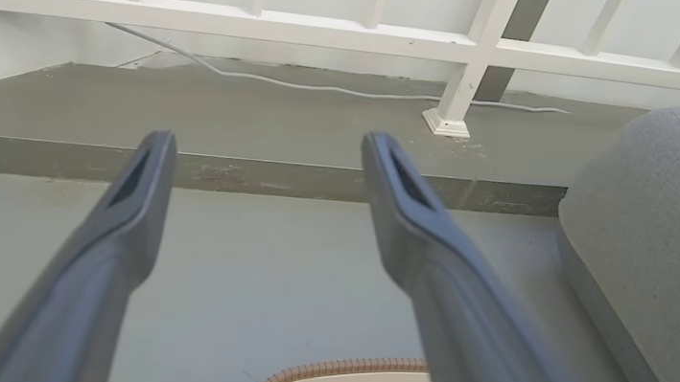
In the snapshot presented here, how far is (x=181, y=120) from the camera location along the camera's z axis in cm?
77.3

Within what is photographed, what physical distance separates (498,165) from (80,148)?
71.7 cm

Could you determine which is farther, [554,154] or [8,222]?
[554,154]

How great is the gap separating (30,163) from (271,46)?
555 millimetres

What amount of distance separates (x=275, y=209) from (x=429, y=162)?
0.918 feet

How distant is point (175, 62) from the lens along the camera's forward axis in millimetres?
907

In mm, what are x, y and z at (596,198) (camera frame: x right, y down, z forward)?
(334, 6, 692)

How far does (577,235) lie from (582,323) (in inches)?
5.63

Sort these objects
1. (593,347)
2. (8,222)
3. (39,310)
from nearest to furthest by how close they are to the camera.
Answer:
(39,310) → (8,222) → (593,347)

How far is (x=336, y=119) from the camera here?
88.7 cm

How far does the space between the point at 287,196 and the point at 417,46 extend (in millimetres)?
337

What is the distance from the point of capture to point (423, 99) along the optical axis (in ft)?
3.342

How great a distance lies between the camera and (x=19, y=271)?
574 mm

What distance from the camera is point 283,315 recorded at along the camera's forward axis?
64.9cm

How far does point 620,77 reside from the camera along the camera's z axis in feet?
3.009

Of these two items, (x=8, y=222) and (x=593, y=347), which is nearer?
(x=8, y=222)

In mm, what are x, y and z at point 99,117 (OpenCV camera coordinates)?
(-401, -120, 723)

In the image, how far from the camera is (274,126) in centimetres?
82.2

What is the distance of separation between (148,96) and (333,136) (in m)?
0.347

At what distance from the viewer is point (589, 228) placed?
699 mm

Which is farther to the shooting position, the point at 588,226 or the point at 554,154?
the point at 554,154

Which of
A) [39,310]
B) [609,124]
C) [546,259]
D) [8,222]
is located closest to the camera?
[39,310]

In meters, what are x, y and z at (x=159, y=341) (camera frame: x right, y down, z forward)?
(-0.219, 0.185, 0.571)
